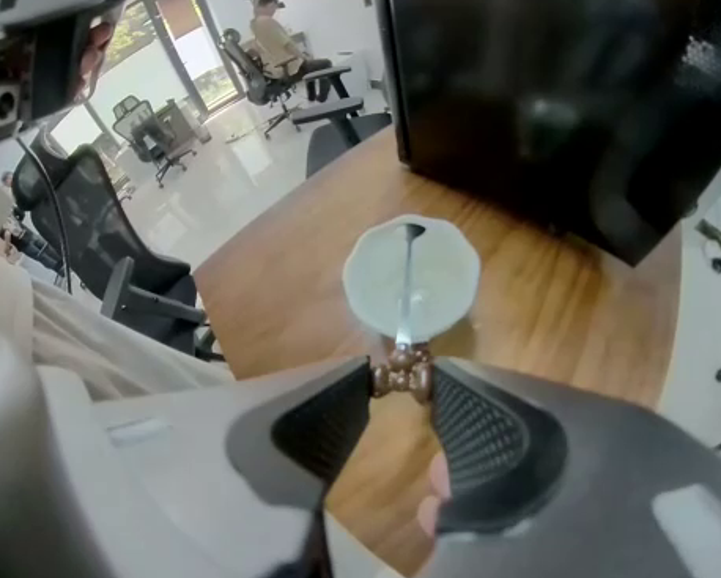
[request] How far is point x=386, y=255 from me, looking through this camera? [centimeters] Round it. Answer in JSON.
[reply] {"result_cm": 20}
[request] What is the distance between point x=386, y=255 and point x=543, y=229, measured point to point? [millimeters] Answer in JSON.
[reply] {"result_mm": 220}
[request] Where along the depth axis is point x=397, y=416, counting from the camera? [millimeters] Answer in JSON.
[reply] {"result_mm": 210}
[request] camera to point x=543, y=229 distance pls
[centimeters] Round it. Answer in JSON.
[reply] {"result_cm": 24}
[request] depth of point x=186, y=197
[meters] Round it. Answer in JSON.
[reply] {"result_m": 2.32}
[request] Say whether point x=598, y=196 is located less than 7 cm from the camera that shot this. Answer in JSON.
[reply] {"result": false}
